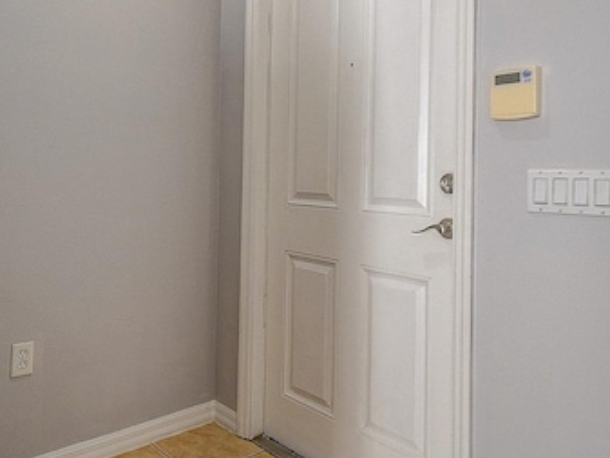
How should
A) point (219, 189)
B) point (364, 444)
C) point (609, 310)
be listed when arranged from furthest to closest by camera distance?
1. point (219, 189)
2. point (364, 444)
3. point (609, 310)

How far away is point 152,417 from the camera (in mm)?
2183

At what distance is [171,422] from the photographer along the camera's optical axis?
7.31 feet

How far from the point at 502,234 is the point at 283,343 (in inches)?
39.3

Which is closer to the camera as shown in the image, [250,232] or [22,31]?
[22,31]

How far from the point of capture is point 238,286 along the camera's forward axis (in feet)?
7.36

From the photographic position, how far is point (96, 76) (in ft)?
6.11

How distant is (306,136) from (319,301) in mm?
598

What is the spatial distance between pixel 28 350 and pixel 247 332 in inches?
31.4

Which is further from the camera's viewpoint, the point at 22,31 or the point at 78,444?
the point at 78,444

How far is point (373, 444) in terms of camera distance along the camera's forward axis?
1.90m

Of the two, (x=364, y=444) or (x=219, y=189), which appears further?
(x=219, y=189)

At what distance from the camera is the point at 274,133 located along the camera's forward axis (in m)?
2.12

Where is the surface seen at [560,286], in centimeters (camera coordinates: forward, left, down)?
(140, -60, 13)

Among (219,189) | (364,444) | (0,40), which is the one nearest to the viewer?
(0,40)

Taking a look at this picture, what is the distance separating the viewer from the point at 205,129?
2.22 metres

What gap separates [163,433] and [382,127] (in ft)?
4.76

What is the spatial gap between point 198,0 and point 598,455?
195cm

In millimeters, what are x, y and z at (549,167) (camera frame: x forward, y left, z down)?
(1387, -579, -154)

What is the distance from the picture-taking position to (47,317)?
184 cm

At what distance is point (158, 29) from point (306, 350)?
1.34 meters

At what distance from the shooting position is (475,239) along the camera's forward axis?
1529mm

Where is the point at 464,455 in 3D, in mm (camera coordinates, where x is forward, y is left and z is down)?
(1596, -413, 594)
